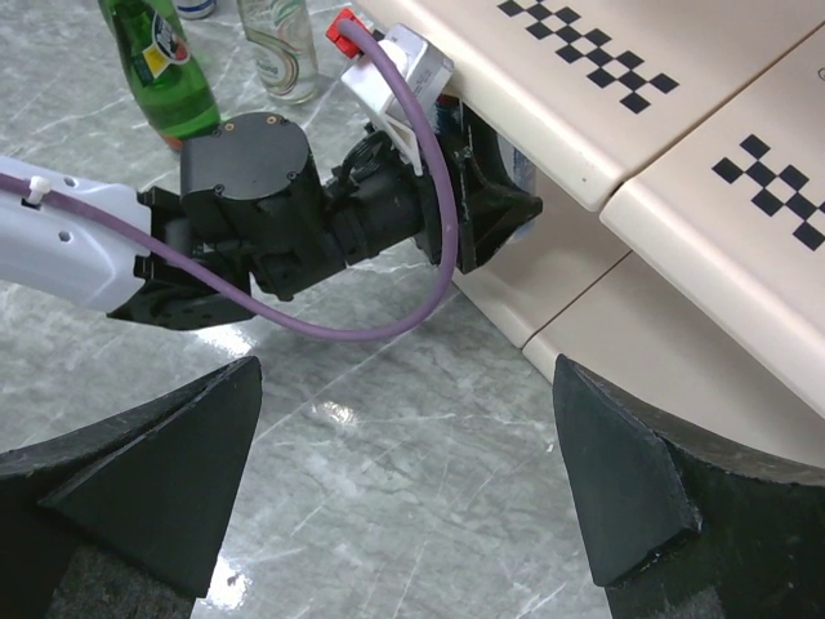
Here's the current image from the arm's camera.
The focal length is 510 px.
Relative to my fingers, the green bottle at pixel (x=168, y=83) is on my left.
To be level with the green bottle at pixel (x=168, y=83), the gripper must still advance 35.5 cm.
